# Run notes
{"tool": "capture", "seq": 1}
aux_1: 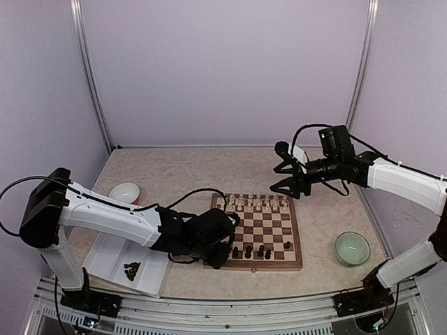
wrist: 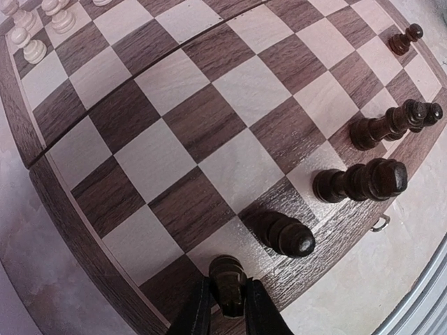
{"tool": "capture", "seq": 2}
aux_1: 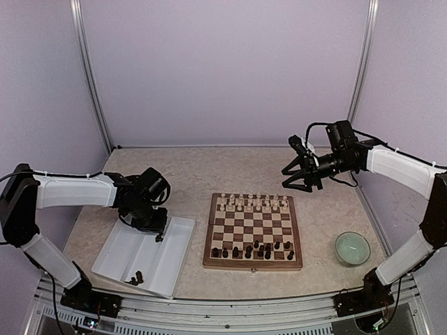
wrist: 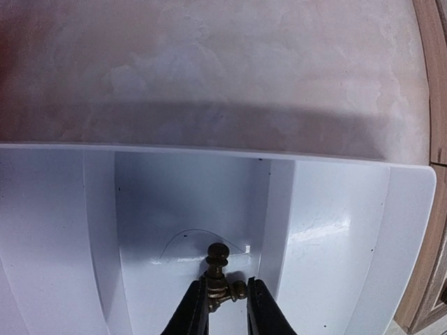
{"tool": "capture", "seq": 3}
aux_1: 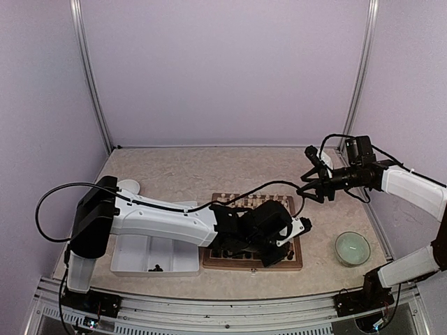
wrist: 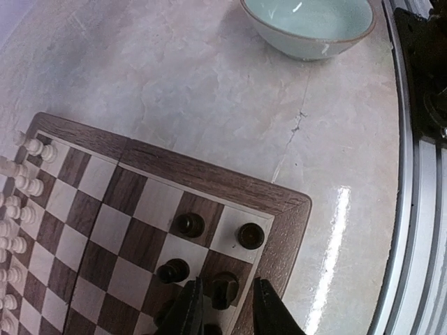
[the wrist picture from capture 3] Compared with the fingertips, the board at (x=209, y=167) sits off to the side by 1.1 centimeters to the left.
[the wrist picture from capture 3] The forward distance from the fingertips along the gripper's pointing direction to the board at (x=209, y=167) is 8.9 centimeters.
